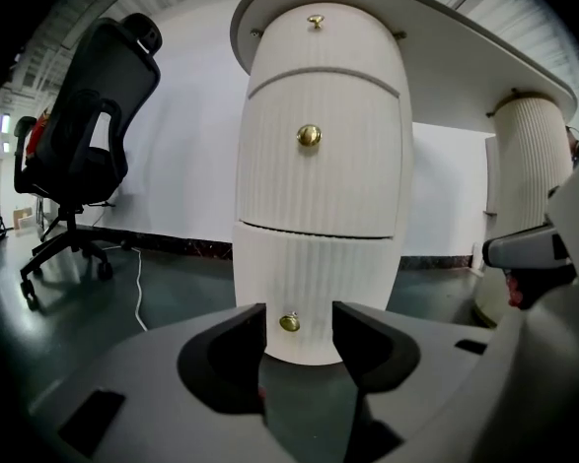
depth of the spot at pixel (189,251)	681 millimeters
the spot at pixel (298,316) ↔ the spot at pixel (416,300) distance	510 millimeters
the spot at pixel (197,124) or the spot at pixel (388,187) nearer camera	The spot at pixel (388,187)
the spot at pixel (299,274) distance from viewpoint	172 millimeters
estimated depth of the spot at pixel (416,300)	396 millimeters
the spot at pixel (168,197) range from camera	631 millimeters
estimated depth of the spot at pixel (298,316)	179 millimeters
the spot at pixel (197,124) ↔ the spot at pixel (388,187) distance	826 millimeters
